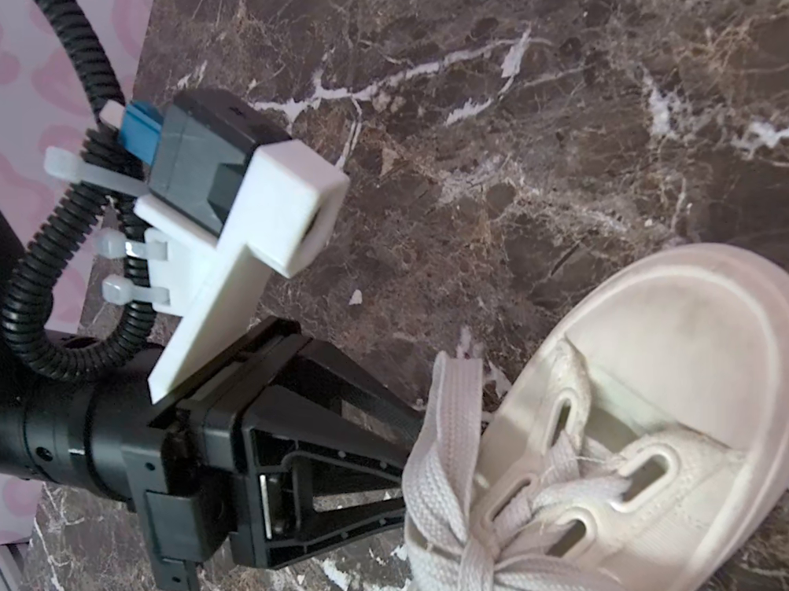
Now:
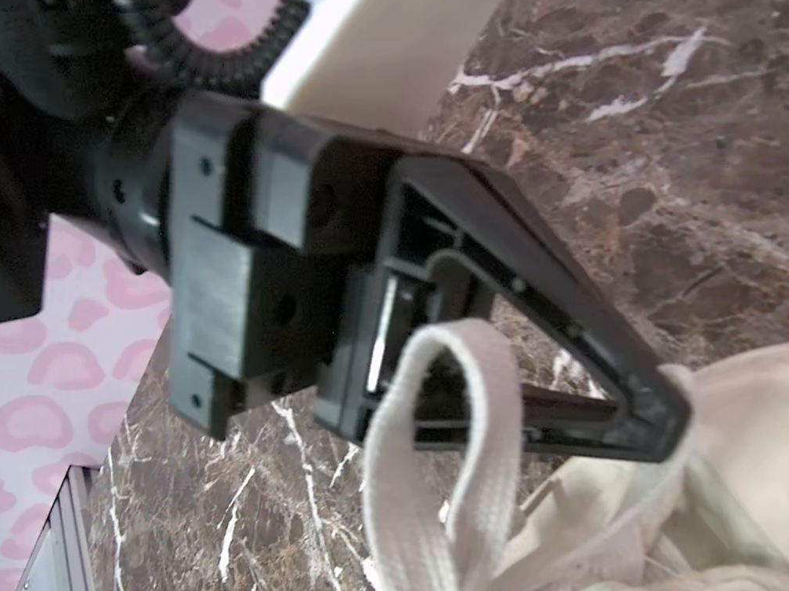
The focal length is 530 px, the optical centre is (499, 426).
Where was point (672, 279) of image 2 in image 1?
[541, 261]
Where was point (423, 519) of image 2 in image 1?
moved
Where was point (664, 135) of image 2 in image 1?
[512, 132]
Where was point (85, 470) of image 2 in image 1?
[11, 547]
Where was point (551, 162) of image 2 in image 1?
[420, 167]
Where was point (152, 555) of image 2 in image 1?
out of view
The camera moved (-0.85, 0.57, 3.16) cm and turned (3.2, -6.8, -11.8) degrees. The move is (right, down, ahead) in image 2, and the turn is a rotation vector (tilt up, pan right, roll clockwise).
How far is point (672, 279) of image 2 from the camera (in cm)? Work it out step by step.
Match in image 1: (541, 261)
Lens distortion: small, but non-square pixels can throw off triangulation
Estimated depth: about 21.1 cm
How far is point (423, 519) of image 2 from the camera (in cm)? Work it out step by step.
Match in image 1: it moved, so can't triangulate
Estimated depth: about 11.1 cm
